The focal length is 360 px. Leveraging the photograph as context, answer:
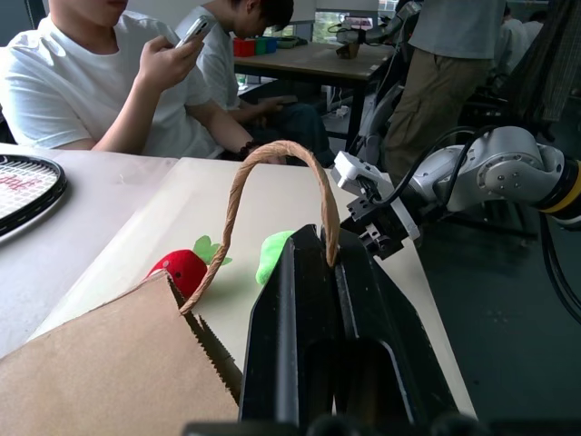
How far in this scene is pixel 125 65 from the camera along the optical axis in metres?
0.806

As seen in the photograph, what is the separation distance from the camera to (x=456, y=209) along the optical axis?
355mm

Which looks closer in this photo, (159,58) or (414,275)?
(414,275)

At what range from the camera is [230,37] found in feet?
4.124

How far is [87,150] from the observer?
2.359ft

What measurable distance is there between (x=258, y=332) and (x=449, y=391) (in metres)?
0.034

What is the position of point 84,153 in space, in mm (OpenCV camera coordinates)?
(-375, -120, 652)

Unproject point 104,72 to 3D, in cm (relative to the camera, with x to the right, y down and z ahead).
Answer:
(-40.8, -32.5, 78.5)

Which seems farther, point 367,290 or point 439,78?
point 439,78

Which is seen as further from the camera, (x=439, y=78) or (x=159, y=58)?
(x=439, y=78)

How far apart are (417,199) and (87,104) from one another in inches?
28.24

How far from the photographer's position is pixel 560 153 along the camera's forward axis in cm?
33.3

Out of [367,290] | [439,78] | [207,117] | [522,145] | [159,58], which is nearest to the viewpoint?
[367,290]

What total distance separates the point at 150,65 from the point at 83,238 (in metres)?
0.420

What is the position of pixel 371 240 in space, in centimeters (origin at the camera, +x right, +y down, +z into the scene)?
(8.0, 2.0, 35.3)

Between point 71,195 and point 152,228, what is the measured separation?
0.155m

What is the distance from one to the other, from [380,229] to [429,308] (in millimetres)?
95

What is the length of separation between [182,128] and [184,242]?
0.560 meters

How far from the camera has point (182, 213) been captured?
49.9cm

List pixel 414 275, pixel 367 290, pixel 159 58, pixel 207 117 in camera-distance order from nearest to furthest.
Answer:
pixel 367 290 < pixel 414 275 < pixel 159 58 < pixel 207 117

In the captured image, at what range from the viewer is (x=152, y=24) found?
0.869 meters

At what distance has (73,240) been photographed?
1.419 ft

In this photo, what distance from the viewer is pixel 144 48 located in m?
0.704
